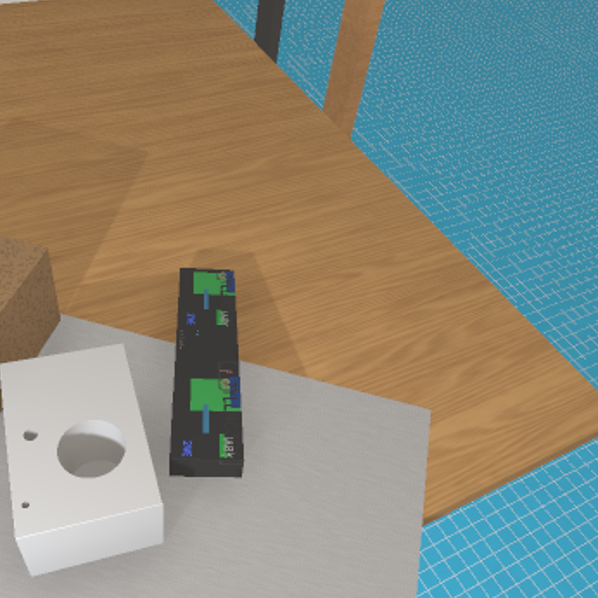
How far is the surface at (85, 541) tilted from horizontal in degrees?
About 90°.
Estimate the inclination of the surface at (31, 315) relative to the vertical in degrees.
About 0°.
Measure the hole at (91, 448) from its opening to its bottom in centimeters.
About 6.3 centimeters.
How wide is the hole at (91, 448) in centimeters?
About 5.0 centimeters.
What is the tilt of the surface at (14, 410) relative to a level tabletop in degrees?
About 0°.
